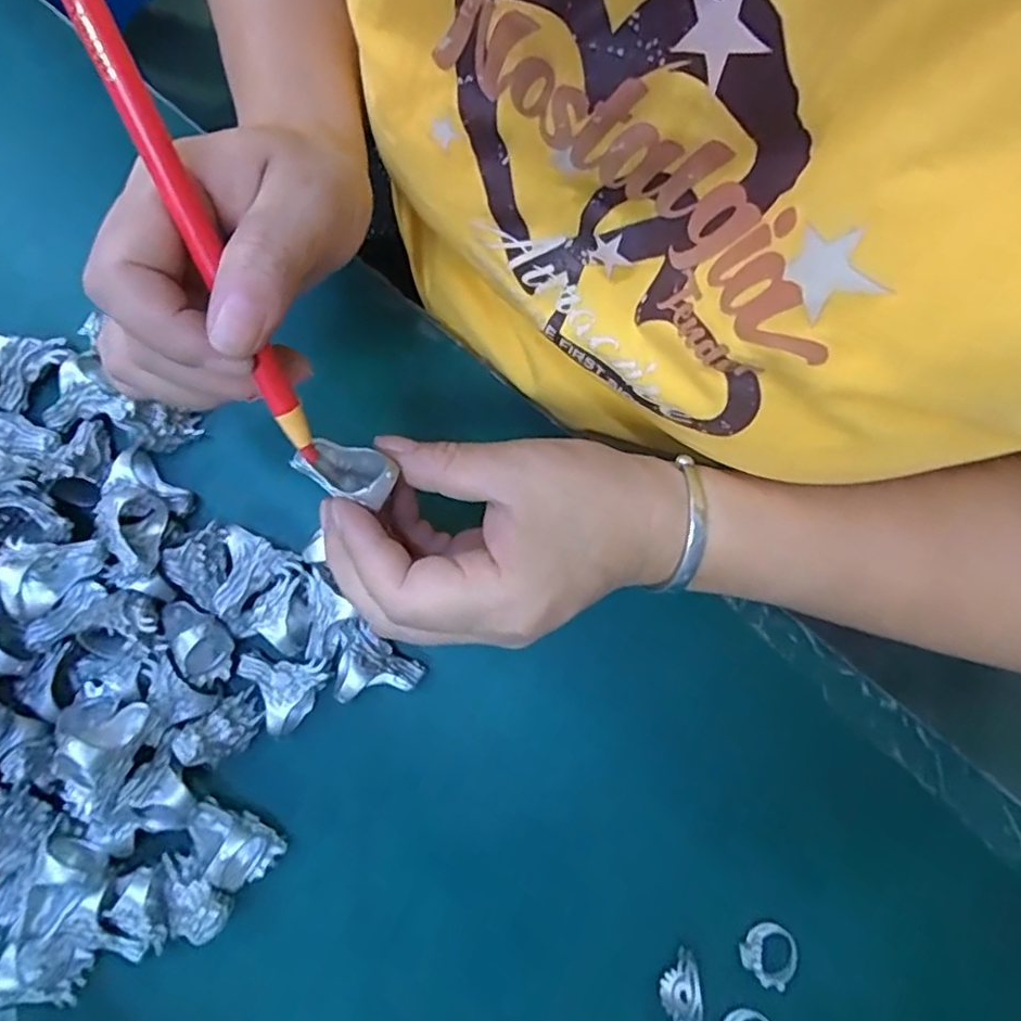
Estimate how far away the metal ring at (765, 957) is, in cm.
26.7
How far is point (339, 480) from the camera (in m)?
0.23
